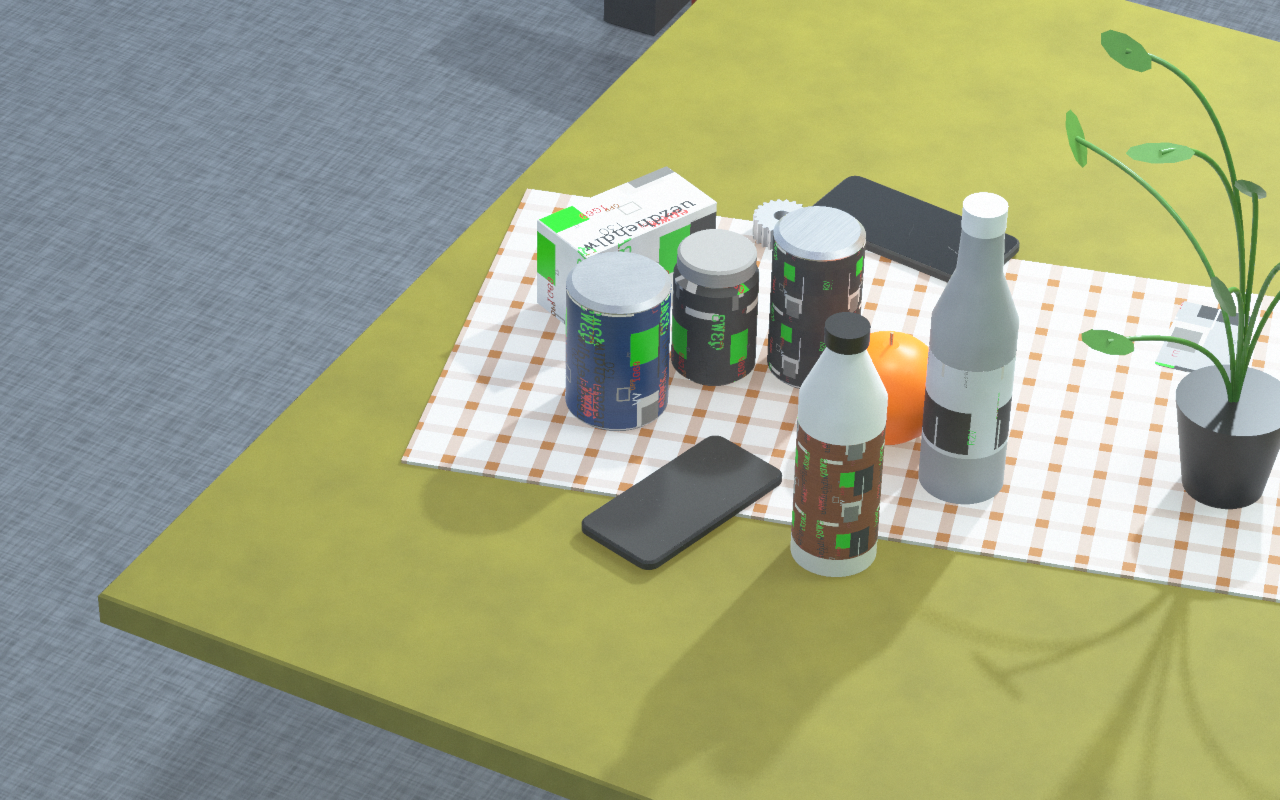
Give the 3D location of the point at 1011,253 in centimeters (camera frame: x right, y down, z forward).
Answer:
(28.3, -11.1, 276.2)

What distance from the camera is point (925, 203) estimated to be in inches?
110.68

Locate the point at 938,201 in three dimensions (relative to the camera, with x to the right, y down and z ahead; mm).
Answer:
(233, -155, 2834)

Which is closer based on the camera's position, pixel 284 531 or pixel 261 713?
pixel 284 531

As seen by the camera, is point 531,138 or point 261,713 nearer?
point 261,713

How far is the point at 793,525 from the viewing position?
246.5 cm

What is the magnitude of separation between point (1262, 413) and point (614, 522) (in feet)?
1.482

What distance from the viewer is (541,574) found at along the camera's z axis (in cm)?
246.4

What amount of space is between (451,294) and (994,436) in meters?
0.458

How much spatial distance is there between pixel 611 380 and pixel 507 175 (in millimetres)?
1683

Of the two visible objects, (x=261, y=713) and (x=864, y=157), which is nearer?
(x=864, y=157)

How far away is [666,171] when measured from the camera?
271.8cm

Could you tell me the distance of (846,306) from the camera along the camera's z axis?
258.8cm

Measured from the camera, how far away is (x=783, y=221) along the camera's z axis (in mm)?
2586

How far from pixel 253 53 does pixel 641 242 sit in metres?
1.849

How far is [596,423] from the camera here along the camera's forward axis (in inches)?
101.65

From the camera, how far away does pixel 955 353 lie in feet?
8.052
